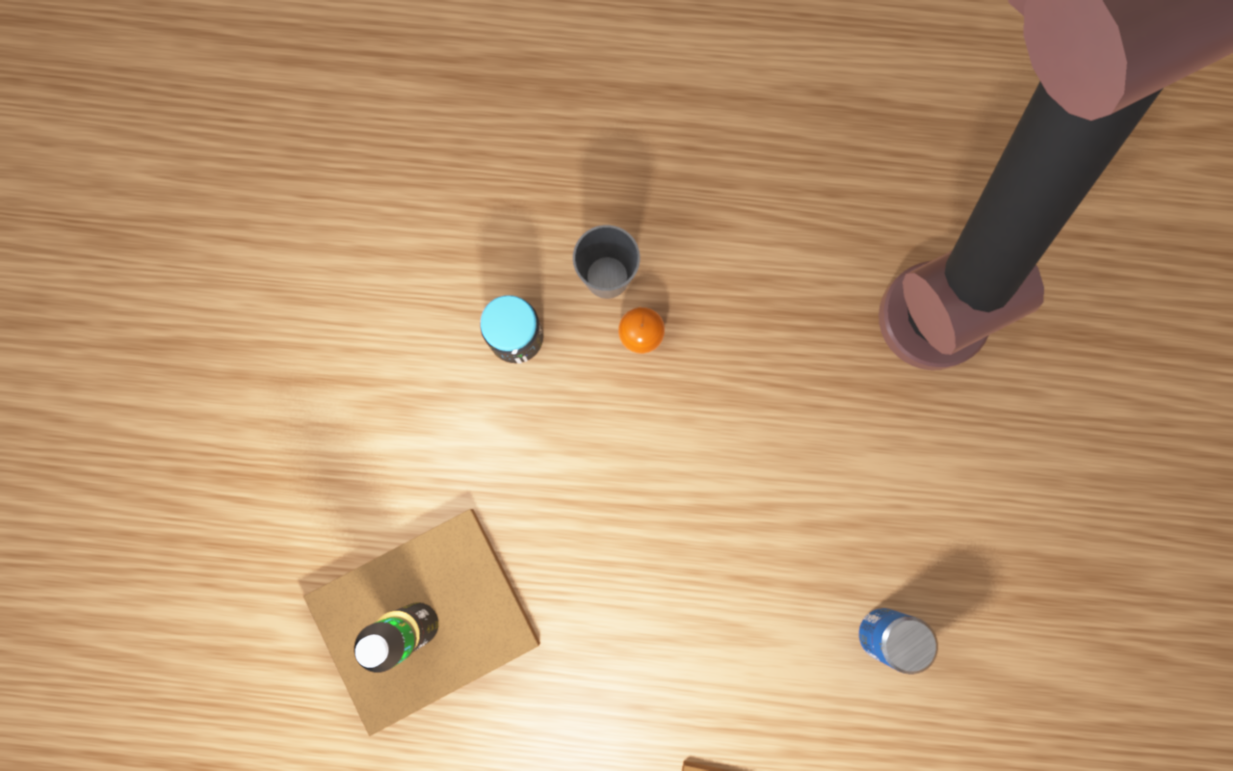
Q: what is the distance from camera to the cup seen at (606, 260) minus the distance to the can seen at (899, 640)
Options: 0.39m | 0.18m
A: 0.18m
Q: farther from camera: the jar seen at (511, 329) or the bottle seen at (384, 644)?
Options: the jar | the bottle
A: the jar
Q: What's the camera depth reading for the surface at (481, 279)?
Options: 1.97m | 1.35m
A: 1.35m
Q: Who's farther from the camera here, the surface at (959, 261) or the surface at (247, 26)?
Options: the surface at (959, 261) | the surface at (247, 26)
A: the surface at (247, 26)
